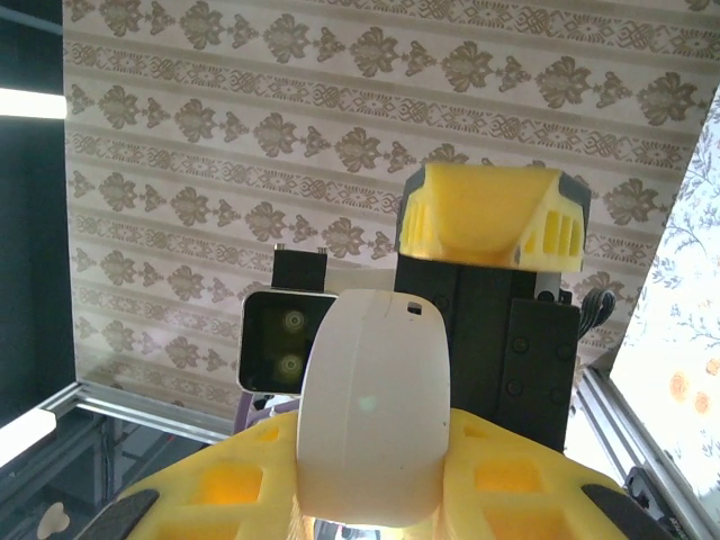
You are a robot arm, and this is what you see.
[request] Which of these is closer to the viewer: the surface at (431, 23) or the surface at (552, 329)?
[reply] The surface at (552, 329)
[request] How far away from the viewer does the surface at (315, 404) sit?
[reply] 78 mm
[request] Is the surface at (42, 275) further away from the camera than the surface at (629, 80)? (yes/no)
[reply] Yes
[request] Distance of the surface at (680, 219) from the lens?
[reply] 526 mm
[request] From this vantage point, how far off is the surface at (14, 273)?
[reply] 2555 mm
